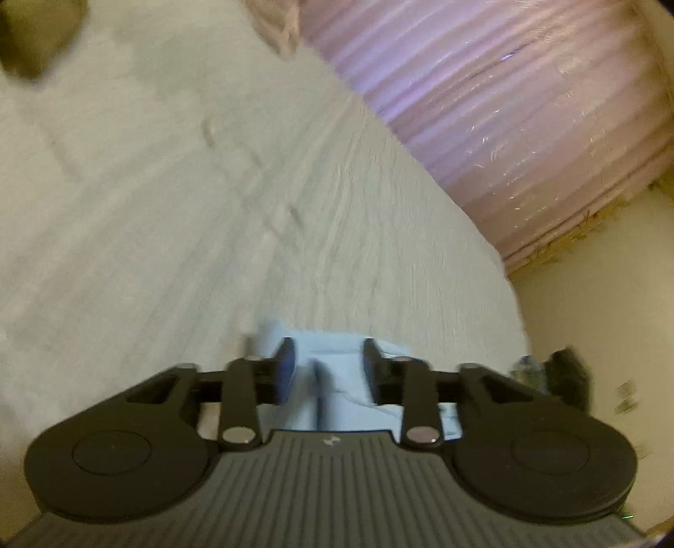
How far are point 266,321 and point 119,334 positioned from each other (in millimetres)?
111

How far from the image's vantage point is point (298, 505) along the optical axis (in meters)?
0.042

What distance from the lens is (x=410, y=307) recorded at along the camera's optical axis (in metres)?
0.458

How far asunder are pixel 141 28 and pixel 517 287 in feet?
7.861

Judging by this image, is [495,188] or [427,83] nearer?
[427,83]

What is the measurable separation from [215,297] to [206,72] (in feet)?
0.913

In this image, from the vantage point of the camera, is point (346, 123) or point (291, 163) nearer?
point (291, 163)

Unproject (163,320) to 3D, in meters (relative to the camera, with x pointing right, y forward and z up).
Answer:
(-0.097, 0.160, -0.030)

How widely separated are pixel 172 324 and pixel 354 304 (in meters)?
0.218

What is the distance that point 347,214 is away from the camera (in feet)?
1.460

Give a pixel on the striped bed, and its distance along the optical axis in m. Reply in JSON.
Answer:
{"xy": [169, 211], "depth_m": 0.197}

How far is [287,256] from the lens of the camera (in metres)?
0.296

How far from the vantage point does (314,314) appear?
280 mm

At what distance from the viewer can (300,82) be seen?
0.584 meters

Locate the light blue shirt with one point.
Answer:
(337, 371)

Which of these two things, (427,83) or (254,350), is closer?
(254,350)

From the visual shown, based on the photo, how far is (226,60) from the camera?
33.6 cm

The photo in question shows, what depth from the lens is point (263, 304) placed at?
0.234 meters

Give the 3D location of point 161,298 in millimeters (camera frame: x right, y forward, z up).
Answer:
(-100, 165, -18)
